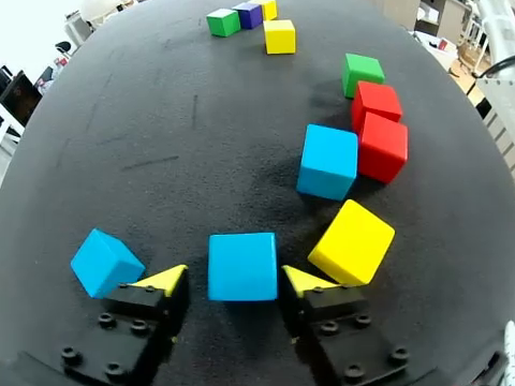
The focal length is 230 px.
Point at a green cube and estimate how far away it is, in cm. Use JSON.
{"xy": [224, 20], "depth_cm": 22.8}
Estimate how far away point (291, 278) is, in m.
0.092
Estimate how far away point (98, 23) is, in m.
1.293
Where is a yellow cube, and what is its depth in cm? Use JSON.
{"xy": [348, 253], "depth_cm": 8.8}
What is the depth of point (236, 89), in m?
0.192
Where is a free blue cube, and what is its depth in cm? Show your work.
Location: (243, 267)
Endpoints: (208, 266), (276, 266)
Span in pixels = 276 - 208 = 68 px
Real span: about 3.0 cm
Distance from the camera = focal length * real span / span in pixels = 230 * 3.0 / 68 = 10.1 cm
